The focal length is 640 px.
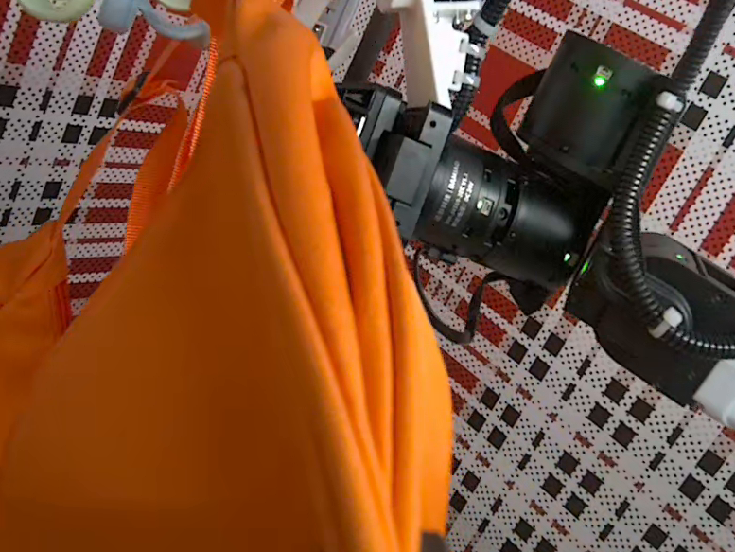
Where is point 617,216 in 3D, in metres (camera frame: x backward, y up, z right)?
(-0.310, 0.028, 0.123)

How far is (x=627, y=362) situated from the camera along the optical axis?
1.034 feet

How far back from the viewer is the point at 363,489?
77 millimetres

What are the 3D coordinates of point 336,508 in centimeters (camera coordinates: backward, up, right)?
(-7.6, -2.5, -0.3)

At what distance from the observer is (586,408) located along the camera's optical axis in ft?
2.398

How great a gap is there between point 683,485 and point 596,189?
489 mm

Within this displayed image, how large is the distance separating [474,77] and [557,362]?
1.568ft

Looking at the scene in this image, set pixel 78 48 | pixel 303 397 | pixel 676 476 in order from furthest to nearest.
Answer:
pixel 676 476, pixel 78 48, pixel 303 397

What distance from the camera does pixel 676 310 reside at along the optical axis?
0.298 metres

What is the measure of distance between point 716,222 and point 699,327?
0.397m

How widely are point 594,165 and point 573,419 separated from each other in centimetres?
48.6

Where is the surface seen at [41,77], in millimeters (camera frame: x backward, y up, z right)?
(-604, 180, -313)

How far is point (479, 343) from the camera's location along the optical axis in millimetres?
788

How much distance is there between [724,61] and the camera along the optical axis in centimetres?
61.2

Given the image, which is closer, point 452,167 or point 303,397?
point 303,397

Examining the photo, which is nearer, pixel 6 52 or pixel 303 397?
pixel 303 397

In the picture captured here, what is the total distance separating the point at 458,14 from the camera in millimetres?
315

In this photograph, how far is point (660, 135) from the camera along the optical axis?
11.95 inches

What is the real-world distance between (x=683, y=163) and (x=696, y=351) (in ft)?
1.347

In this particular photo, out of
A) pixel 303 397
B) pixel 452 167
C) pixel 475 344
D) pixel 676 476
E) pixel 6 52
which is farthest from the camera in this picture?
pixel 475 344

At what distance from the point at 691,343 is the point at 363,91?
0.190 metres

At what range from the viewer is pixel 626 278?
0.304 metres
